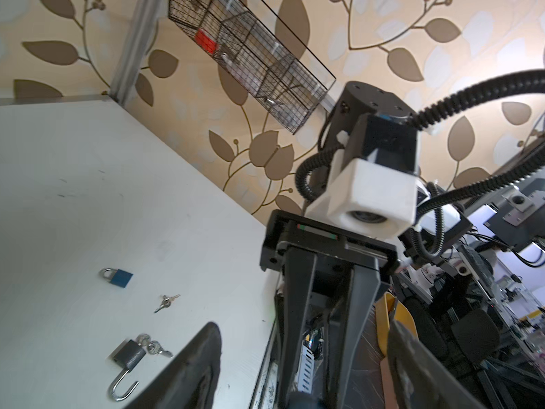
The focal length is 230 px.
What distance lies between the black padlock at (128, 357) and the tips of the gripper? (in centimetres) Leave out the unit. 38.8
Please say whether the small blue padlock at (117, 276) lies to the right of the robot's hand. no
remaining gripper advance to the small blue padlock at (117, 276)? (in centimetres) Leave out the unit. 24.1
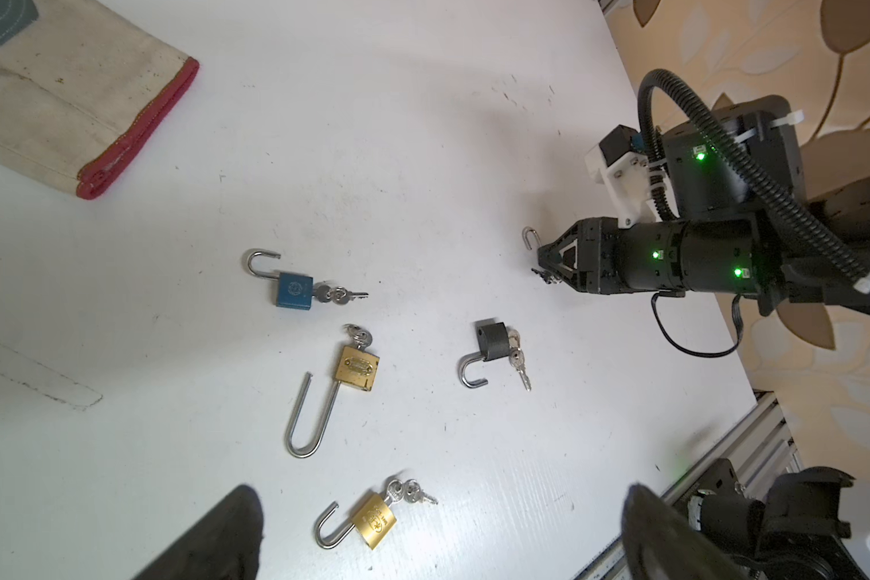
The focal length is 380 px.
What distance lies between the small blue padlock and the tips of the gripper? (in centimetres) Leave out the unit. 23.0
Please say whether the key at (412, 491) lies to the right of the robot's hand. no
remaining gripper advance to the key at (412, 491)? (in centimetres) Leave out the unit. 14.0
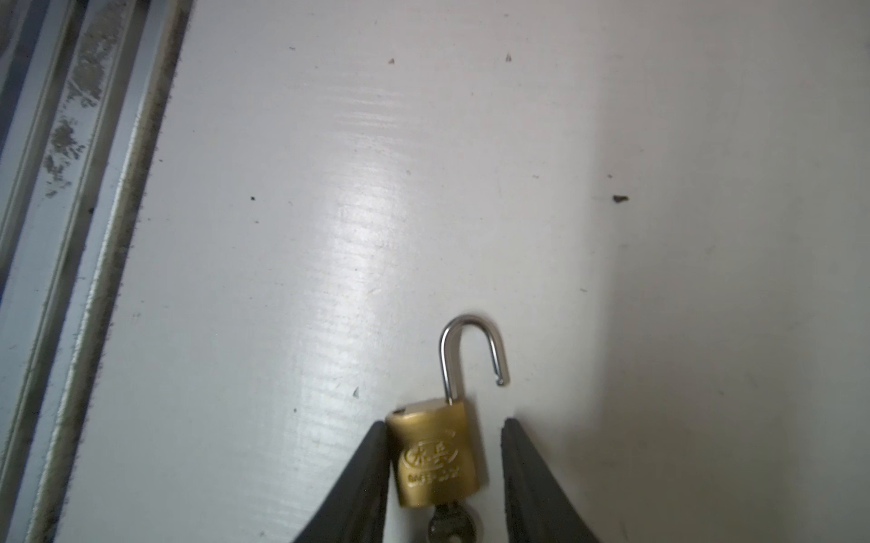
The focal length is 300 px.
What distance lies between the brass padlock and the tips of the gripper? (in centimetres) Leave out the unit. 0.6
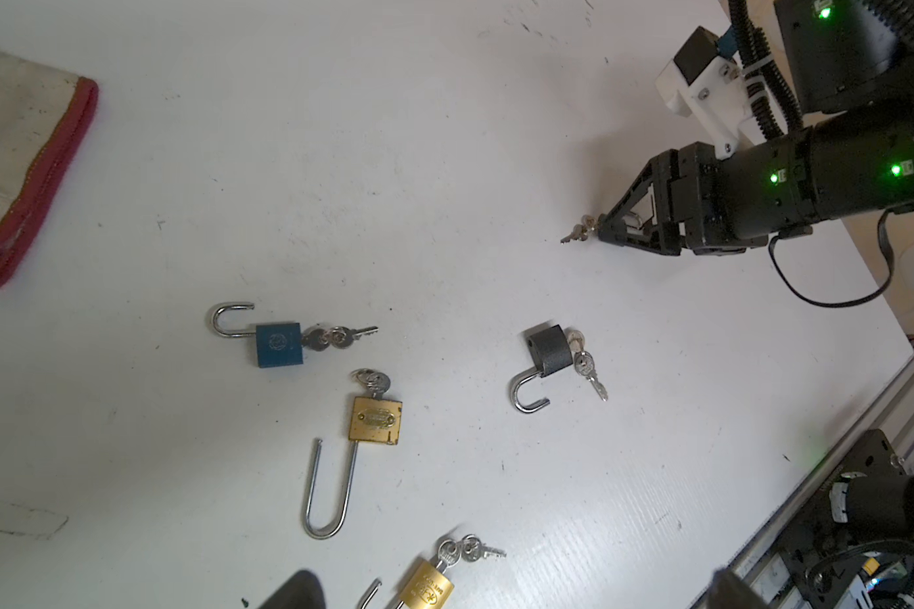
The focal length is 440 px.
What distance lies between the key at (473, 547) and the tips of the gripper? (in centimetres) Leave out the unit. 20.8
